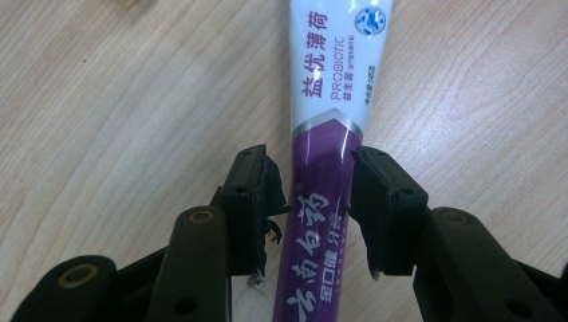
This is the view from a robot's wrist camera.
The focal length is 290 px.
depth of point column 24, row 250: 150 mm
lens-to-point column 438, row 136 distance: 136 mm
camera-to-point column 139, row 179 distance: 144 mm
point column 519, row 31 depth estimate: 131 mm
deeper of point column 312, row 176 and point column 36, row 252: Point column 36, row 252
